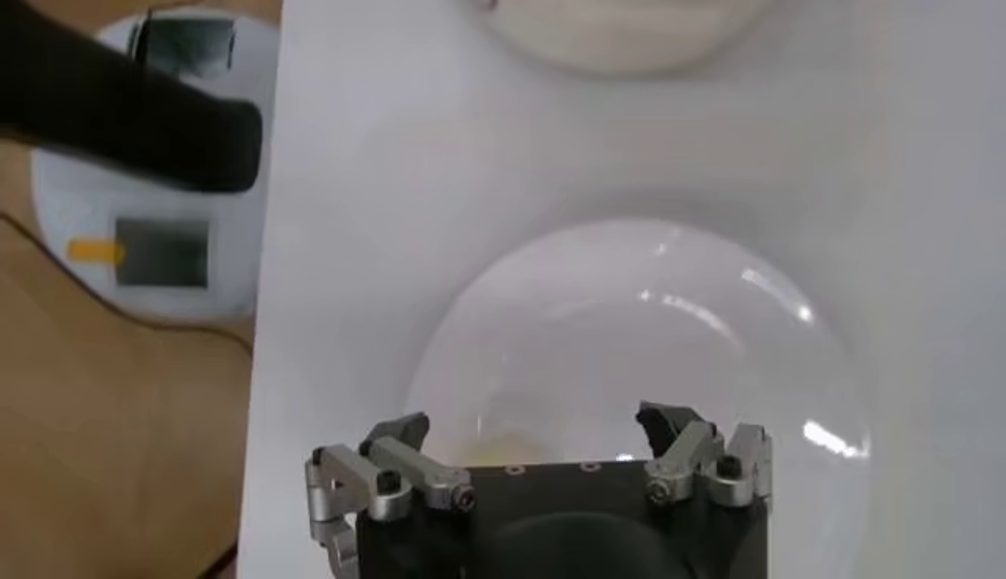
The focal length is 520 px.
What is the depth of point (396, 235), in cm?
38.2
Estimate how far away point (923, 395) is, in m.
0.38
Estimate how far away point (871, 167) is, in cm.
40.2
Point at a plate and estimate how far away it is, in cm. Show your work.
Location: (626, 312)
Edges: (455, 304), (868, 449)
Apparent size = sqrt((868 - 455)^2 + (449 - 304)^2) = 438 px
Actual size: about 31.6 cm
Distance = focal length * actual size / apparent size = 520 * 31.6 / 438 = 37.5 cm
